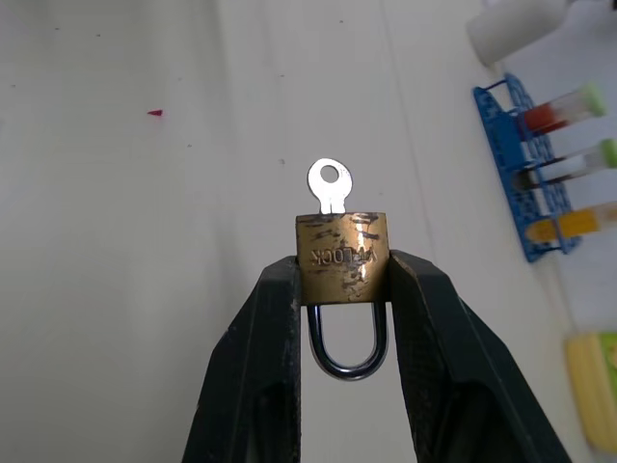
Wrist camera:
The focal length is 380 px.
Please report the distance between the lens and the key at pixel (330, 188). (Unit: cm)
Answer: 10.5
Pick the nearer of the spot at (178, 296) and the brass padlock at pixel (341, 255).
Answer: brass padlock at pixel (341, 255)
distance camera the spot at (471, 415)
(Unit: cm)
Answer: 6.1
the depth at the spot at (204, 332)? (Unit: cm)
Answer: 15.5
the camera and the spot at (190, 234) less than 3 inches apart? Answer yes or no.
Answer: no
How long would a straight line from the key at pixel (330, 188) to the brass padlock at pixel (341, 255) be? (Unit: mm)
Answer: 21
